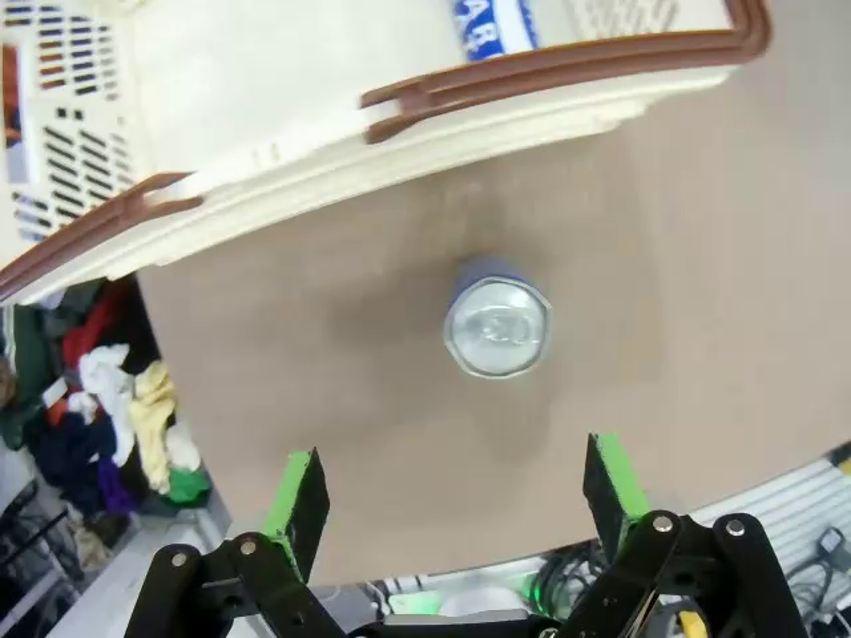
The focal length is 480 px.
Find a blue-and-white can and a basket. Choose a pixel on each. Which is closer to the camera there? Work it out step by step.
Blue-and-white can: pixel (497, 322), depth ≈ 22.8 cm
Basket: pixel (188, 125), depth ≈ 33.8 cm
Compare the depths: 22.8 < 33.8
Closer: blue-and-white can
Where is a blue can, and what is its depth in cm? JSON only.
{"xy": [495, 27], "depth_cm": 26.5}
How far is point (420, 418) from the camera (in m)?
0.385
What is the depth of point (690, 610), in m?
0.564
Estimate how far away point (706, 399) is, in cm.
36.8
